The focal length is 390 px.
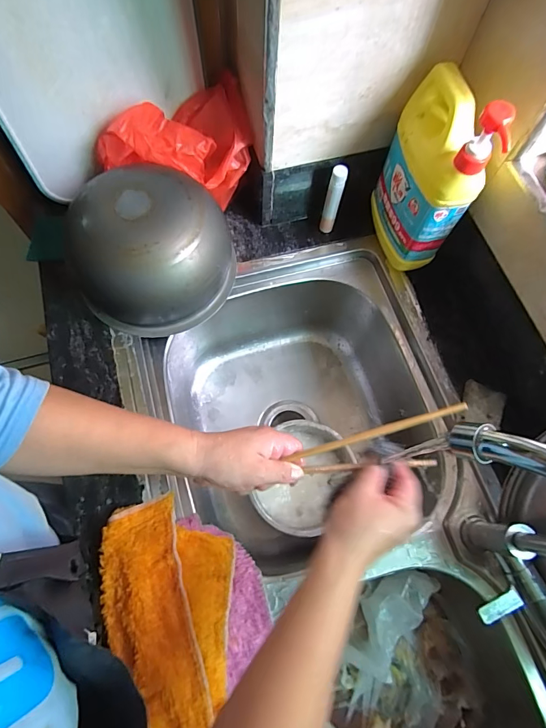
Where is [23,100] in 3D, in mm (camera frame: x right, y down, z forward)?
(-325, -343, 512)

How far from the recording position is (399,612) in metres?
0.526

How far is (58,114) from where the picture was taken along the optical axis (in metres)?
0.533

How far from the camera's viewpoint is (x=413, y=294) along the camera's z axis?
1.975ft

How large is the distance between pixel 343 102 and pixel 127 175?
0.929ft

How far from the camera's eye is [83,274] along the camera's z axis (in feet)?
1.719

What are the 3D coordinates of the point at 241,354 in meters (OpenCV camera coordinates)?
(-0.061, -0.019, 0.748)

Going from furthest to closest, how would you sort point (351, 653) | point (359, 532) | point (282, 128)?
point (351, 653) > point (282, 128) > point (359, 532)

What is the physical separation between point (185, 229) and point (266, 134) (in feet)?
0.513

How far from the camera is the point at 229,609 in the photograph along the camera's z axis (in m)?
0.449

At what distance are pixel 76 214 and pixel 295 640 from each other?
53.1cm

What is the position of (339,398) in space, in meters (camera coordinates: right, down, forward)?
(0.120, 0.062, 0.711)

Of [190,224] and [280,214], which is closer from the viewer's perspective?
[190,224]

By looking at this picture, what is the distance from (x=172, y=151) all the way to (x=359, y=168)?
27.2 cm

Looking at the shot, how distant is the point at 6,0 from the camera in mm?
420

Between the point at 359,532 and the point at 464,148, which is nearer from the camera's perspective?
the point at 359,532

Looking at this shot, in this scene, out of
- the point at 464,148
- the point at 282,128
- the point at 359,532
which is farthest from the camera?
the point at 282,128

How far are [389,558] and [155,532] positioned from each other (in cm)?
28.6

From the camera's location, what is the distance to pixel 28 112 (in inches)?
20.62

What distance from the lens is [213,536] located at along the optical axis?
0.477 meters

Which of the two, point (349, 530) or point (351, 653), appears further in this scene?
point (351, 653)

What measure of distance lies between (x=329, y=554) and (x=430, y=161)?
1.423 ft

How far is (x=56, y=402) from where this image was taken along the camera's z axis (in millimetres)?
350
